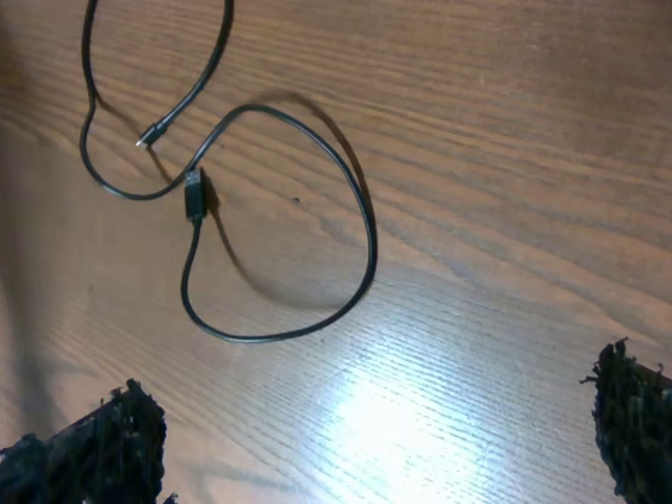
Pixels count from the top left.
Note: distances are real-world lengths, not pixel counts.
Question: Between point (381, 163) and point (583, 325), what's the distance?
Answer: approx. 15.2 centimeters

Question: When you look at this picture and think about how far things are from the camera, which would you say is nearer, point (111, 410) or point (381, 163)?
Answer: point (111, 410)

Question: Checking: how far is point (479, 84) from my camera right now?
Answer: approx. 26.1 centimeters

